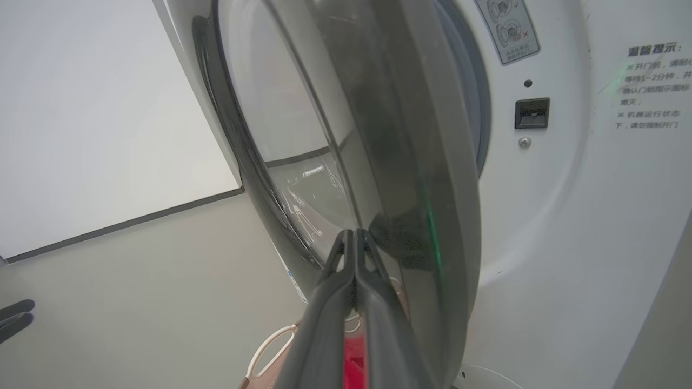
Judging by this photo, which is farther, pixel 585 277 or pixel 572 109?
pixel 585 277

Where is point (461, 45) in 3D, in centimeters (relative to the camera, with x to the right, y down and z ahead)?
(8.2, -10.4, 18.5)

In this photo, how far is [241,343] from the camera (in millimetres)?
620

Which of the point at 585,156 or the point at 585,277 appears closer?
the point at 585,156

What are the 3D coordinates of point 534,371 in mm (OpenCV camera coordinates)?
(194, 184, 262)

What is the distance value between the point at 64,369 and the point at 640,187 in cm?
114.8

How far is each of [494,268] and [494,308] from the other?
0.151ft

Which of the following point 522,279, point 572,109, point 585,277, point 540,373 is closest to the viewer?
point 572,109

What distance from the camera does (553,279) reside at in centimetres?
20.5

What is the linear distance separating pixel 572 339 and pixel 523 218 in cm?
11.7

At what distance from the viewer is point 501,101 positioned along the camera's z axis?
7.33 inches

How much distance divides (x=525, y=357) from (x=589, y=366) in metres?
0.055

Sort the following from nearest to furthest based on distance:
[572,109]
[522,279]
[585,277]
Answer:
[572,109], [585,277], [522,279]

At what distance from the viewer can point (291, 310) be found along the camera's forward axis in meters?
0.673

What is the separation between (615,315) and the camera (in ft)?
0.608

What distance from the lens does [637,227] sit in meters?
0.154

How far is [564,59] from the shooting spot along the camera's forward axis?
0.151m

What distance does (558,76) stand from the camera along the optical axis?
0.517 ft

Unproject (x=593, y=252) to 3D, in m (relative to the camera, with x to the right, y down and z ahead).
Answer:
(0.172, 0.042, 0.177)

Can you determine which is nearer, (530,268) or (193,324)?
(530,268)

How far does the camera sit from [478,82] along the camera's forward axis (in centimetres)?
18.9

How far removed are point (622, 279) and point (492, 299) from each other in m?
0.105

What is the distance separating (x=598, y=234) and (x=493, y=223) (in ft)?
0.243
